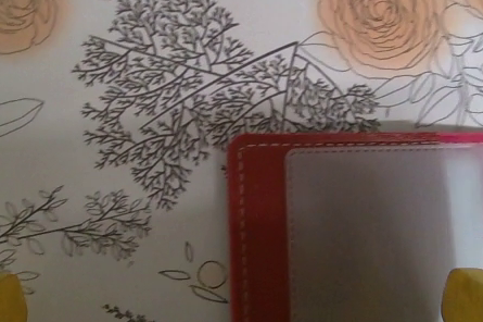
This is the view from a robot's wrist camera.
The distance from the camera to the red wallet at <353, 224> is 11.5 cm.
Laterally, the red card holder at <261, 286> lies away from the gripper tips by 0.7 cm right.
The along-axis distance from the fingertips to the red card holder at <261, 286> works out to 1.2 cm.
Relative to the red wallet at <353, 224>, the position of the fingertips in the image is lower.
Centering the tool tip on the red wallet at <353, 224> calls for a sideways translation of 3.3 cm right.
